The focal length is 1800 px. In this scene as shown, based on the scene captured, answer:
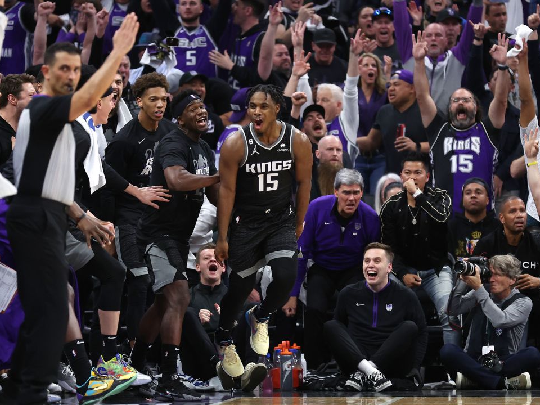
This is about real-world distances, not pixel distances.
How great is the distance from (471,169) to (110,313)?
6.32m

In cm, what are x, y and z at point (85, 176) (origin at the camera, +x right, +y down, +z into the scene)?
(-141, -20, 1375)

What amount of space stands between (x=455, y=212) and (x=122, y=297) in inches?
145

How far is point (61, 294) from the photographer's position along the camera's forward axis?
10.3 m

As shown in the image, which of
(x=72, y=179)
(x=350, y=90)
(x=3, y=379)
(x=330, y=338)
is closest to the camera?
(x=72, y=179)

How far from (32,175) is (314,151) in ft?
35.2

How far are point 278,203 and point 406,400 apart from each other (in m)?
1.87

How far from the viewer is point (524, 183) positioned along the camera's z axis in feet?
68.7

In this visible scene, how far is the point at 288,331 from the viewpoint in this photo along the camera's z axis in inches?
726

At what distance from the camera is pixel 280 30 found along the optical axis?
25377 mm

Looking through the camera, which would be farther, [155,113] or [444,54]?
[444,54]

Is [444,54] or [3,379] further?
[444,54]

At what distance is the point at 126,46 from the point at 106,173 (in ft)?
14.0

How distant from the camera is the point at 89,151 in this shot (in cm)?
1338

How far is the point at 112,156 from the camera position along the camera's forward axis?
51.5ft

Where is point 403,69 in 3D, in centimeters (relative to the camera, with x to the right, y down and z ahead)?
(168, -168, 2264)

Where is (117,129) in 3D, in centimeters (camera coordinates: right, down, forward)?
(-158, -75, 1861)

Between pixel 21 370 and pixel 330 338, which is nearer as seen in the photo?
pixel 21 370

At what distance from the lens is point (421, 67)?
805 inches

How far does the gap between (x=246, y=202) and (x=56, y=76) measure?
4.03 metres

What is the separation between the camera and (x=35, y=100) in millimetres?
10489

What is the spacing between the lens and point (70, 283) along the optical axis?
1450cm

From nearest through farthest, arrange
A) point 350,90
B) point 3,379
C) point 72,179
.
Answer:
1. point 72,179
2. point 3,379
3. point 350,90
